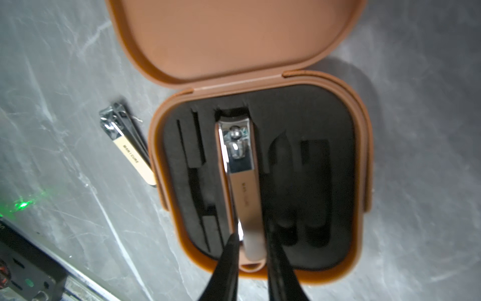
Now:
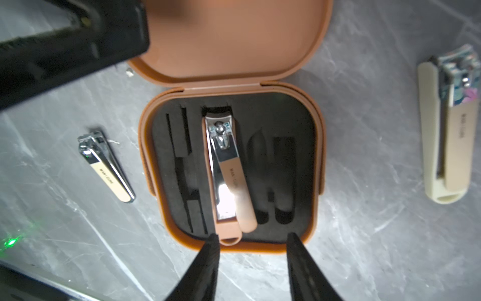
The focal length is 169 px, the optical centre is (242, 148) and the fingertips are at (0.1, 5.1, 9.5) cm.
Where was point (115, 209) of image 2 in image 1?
[126, 193]
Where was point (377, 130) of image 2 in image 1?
[464, 155]
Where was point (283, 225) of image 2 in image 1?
[317, 249]
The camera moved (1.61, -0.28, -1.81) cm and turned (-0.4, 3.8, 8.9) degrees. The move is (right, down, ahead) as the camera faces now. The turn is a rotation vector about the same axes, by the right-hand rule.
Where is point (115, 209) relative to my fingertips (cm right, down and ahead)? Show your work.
Same point in image 1: (126, 193)
Lens distortion: small
Corrected for the turn = (126, 193) rotated by (0.4, -3.8, -8.9) degrees = (118, 213)
Disparity in y = 213 - 209 = 4 px, too small to triangulate
Estimated depth: about 14.5 cm
Right of the camera: about -11.0 cm
Down from the camera: about 4.9 cm
Offset = (right, down, depth) - fingertips = (-11.0, 4.9, 14.5) - (0.1, 5.1, 9.5) = (-11.1, -0.2, 5.0) cm
If I closed now, would that point be between the fingertips? no
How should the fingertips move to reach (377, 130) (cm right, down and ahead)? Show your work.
Same point in image 1: (464, 155)
Lens distortion: small
Corrected for the turn = (464, 155) rotated by (0.4, -3.8, -8.9) degrees = (434, 122)
Disparity in x = 434 - 377 = 57 px
Pixels from centre = 434 - 242 = 192 px
Depth = (focal length * move right - pixels from centre * move ahead) / disparity = (169 * 1.61 - 192 * (-1.81)) / 57 = (272.09 - (-347.52)) / 57 = 619.61 / 57 = 10.9 cm
Right of the camera = (x - centre x) * depth / focal length = (377 - 242) * 10.9 / 169 = 8.7 cm
Down from the camera = (y - centre y) * depth / focal length = (130 - 148) * 10.9 / 169 = -1.2 cm
Offset = (right, down, depth) - fingertips = (8.7, -1.2, 10.9) - (0.1, 5.1, 9.5) = (8.6, -6.3, 1.4) cm
If I closed now, would that point be between the fingertips? no
